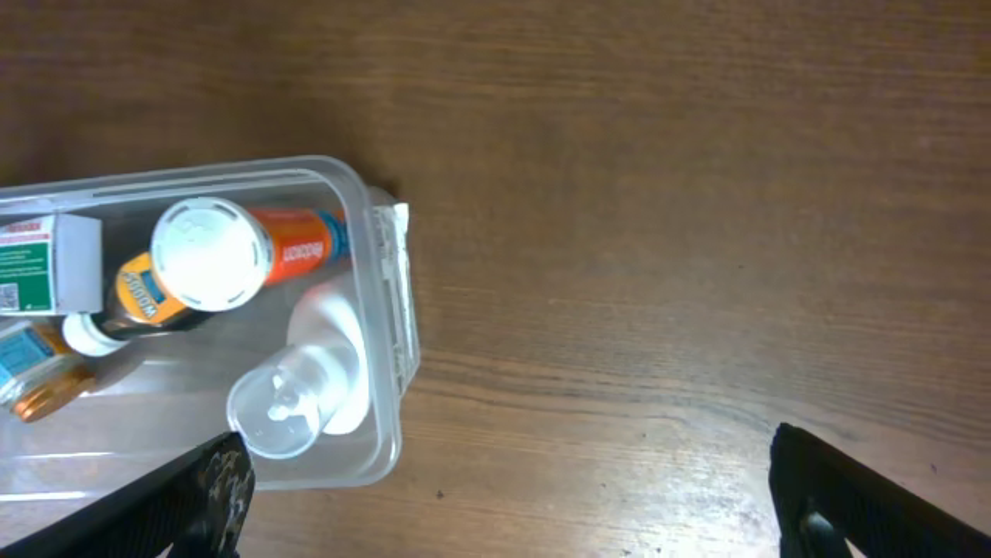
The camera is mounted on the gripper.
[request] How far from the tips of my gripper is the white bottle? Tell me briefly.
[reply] Approximately 0.093 m.
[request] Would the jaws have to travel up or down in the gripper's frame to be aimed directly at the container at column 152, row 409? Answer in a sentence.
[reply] Shift down.
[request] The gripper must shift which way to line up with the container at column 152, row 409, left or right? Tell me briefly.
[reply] Going by the photo, left.
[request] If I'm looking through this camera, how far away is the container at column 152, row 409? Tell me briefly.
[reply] Somewhere near 0.319 m.
